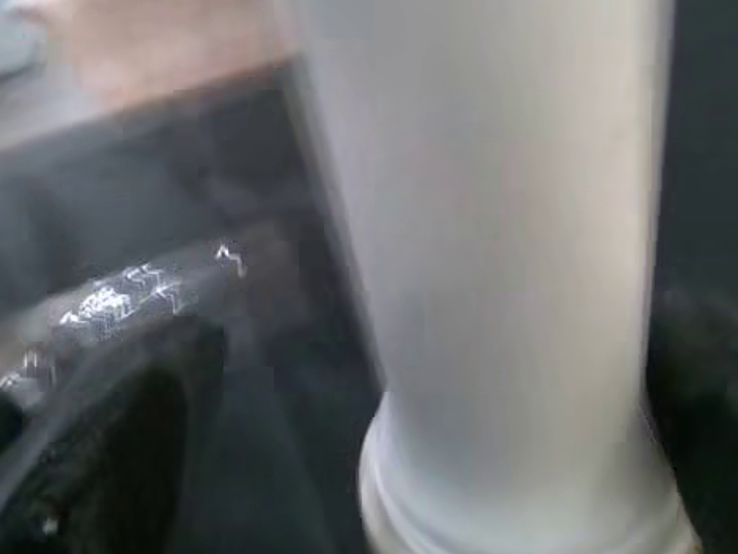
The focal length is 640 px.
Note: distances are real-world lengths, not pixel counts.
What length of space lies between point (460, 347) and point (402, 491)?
3.0cm

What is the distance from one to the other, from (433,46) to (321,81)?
0.042 ft

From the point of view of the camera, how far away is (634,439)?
7.9 centimetres

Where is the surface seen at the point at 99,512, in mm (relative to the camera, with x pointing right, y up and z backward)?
(-27, -24, -65)

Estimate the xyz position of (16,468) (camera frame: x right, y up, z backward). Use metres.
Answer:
(-0.034, -0.018, -0.062)

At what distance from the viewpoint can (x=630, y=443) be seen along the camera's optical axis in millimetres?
78

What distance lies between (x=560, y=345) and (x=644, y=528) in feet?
0.10

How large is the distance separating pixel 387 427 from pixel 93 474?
0.04 metres

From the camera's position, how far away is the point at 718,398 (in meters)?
0.07

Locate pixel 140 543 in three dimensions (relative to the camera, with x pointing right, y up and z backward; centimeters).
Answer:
(-2.6, -3.0, -7.3)

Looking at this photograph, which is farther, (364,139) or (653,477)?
(653,477)

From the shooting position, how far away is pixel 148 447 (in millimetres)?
75

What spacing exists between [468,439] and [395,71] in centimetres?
4.5

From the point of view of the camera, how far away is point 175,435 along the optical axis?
8.2 centimetres

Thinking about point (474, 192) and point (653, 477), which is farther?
point (653, 477)

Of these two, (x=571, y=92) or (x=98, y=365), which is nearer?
(x=571, y=92)

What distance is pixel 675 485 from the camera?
0.08 m

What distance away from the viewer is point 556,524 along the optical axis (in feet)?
0.26

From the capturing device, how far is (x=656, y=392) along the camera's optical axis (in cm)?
8.3

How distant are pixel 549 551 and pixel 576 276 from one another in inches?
1.60

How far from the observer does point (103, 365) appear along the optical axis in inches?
3.07
